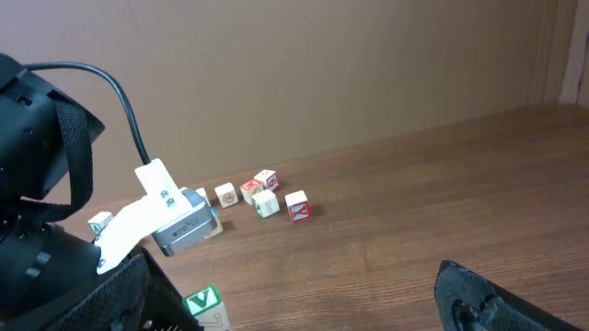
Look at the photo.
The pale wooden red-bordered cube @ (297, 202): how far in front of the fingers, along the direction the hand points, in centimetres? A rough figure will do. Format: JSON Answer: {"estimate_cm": 30}
